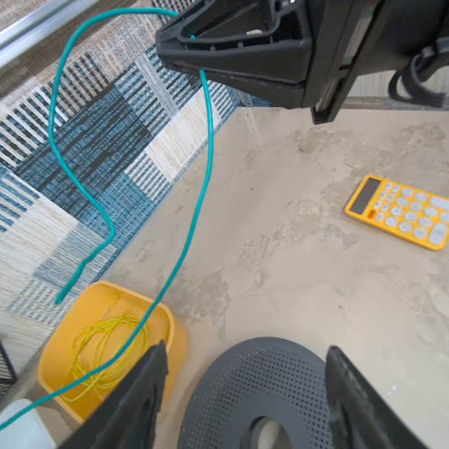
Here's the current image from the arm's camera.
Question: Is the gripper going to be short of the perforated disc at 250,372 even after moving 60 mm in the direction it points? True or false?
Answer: True

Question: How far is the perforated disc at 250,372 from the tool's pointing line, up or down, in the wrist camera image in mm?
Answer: 193 mm down

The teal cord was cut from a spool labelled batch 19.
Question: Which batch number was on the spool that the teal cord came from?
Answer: The teal cord came from a spool labelled batch 19.

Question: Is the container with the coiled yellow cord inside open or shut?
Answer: The container is open.

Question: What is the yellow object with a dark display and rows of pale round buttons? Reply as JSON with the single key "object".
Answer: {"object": "calculator"}

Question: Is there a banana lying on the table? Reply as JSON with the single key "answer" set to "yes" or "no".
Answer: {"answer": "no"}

